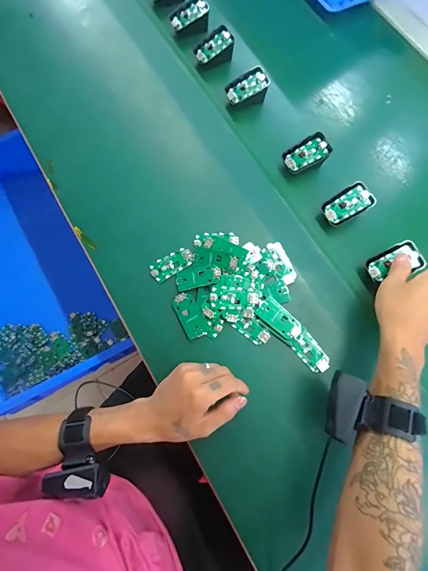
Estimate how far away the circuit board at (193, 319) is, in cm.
42.9
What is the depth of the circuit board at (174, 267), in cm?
45.0
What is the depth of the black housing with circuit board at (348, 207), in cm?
46.5
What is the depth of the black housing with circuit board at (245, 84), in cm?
52.8
